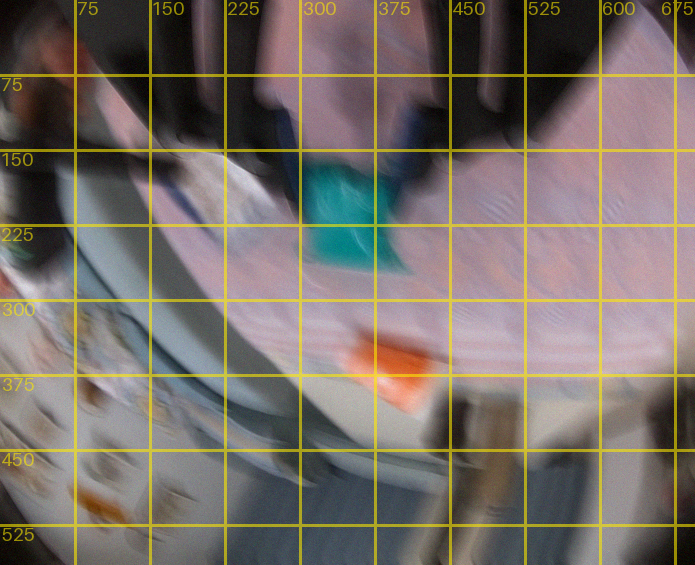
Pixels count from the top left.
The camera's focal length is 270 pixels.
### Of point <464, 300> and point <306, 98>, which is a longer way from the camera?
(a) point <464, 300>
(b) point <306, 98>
(a) point <464, 300>

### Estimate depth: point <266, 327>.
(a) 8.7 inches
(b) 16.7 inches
(b) 16.7 inches

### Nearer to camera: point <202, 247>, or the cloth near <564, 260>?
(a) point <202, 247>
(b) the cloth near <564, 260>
(b) the cloth near <564, 260>

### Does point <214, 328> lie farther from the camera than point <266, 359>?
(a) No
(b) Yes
(a) No

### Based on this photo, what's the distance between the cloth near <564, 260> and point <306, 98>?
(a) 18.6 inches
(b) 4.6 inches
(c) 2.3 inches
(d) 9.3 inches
(d) 9.3 inches

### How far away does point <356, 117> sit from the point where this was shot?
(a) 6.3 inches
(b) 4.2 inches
(a) 6.3 inches

